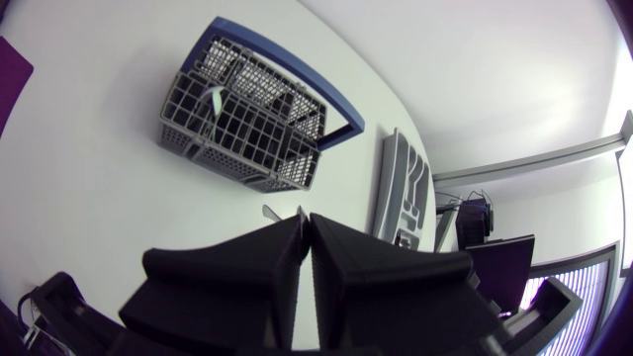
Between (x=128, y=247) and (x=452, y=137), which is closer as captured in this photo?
(x=128, y=247)

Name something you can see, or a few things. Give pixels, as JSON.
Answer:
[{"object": "organizer", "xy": [396, 188]}]

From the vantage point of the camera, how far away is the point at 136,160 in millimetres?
262

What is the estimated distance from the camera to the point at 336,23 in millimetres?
638

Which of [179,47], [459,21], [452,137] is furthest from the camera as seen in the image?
[452,137]

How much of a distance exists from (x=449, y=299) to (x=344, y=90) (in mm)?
620

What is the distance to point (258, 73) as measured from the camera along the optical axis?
28.9cm

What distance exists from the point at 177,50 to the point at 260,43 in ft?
0.86

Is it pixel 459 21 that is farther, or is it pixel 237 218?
pixel 459 21

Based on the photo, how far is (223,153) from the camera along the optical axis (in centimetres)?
24.2

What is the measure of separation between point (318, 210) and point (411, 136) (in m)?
0.61

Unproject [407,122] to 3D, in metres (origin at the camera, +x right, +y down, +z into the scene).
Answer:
(0.421, -0.164, 0.862)

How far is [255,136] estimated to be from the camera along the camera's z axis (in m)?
0.27

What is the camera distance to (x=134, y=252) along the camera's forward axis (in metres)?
0.23

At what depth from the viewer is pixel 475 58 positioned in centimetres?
56.4

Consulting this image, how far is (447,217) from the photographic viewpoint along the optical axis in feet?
3.99

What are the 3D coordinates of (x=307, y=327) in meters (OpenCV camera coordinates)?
(0.000, 0.357, 0.385)

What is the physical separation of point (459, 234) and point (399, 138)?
1.00 metres
